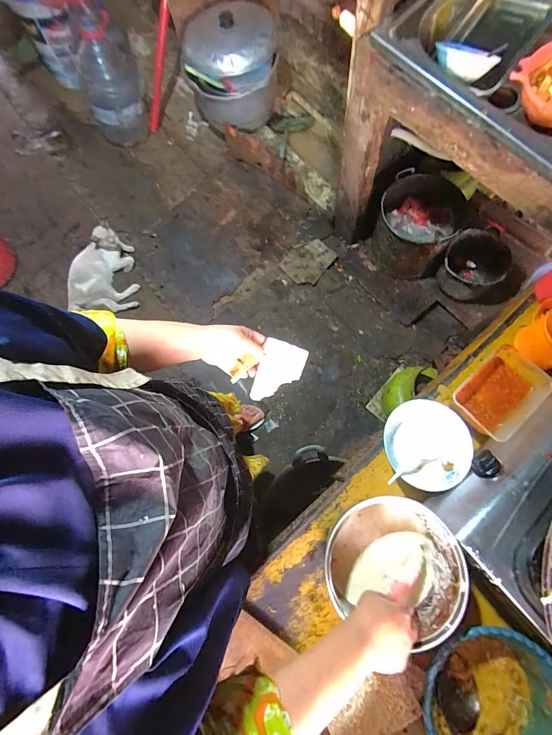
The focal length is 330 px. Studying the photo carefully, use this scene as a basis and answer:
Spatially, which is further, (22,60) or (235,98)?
(22,60)

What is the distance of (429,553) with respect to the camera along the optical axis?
1.868ft

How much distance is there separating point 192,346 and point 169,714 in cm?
38.0

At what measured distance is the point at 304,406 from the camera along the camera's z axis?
134.3 cm

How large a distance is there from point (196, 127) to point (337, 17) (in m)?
0.816

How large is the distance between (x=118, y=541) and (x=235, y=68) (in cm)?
178.9

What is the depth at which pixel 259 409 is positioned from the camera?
1.312 meters

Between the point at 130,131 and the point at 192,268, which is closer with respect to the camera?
the point at 192,268

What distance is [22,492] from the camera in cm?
17.4

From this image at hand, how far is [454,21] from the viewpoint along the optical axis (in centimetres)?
87.6

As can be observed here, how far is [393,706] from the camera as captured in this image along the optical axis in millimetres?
519

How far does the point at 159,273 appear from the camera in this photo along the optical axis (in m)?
1.411

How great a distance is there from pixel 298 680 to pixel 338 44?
7.369 feet

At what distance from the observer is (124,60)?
5.487 ft

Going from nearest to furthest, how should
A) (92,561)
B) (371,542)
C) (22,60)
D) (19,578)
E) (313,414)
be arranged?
(19,578), (92,561), (371,542), (313,414), (22,60)

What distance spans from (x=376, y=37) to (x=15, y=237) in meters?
1.561

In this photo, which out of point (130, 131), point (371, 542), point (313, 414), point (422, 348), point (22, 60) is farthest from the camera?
point (22, 60)

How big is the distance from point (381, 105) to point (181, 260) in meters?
0.891

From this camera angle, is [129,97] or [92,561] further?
[129,97]

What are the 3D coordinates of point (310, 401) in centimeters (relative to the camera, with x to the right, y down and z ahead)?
(14.2, 13.8, 135.7)

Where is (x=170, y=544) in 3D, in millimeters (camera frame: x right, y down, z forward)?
(-84, 140, 262)

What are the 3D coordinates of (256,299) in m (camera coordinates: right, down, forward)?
(-0.088, -0.304, 1.488)

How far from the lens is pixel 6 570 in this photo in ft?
0.521
